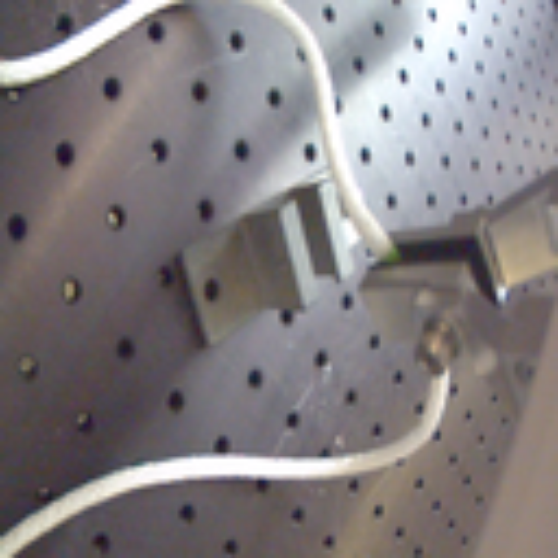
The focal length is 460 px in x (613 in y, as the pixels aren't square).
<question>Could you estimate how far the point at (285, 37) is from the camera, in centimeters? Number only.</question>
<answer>18.7</answer>
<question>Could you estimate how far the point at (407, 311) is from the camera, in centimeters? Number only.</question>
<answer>12.2</answer>
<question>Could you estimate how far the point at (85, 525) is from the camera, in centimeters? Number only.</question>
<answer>14.2</answer>
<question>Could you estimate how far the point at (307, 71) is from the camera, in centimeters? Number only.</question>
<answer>19.4</answer>
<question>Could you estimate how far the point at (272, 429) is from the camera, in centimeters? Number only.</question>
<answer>18.8</answer>
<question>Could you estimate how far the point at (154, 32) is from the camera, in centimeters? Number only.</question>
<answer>16.7</answer>
